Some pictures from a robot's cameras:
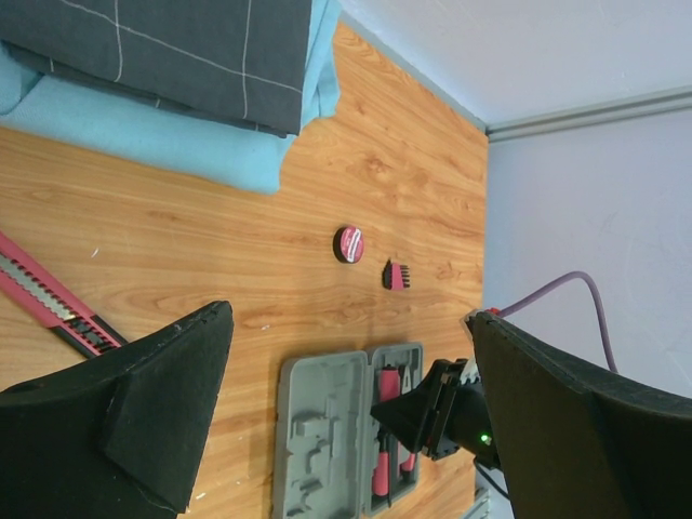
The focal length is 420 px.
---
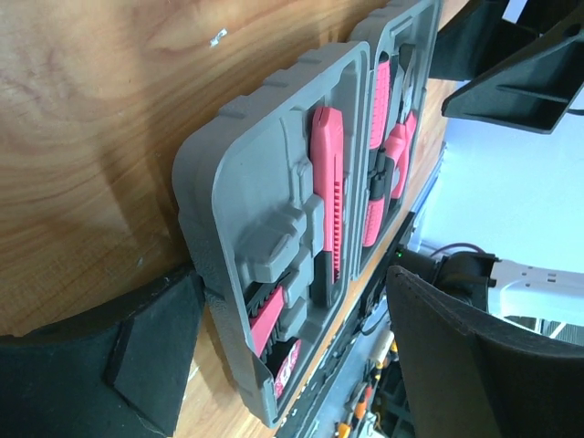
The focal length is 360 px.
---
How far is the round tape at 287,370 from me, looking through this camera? 22.3 centimeters
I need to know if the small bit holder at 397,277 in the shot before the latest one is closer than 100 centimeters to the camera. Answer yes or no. yes
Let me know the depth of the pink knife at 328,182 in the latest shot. 19.0 centimeters
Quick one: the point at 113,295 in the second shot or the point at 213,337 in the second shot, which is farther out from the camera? the point at 213,337 in the second shot
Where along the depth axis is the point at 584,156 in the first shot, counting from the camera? 77.3 centimeters
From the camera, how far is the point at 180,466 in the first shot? 10.9 centimeters
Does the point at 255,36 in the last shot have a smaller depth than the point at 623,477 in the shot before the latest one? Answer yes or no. no
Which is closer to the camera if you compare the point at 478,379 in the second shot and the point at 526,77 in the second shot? the point at 478,379 in the second shot
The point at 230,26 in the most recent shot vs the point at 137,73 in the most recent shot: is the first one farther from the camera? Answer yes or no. yes
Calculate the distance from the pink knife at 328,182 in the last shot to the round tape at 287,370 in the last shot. 12.1 centimeters
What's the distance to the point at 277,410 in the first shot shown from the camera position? 41.9 centimeters
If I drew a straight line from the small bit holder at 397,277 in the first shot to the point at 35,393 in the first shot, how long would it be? 51.7 centimeters
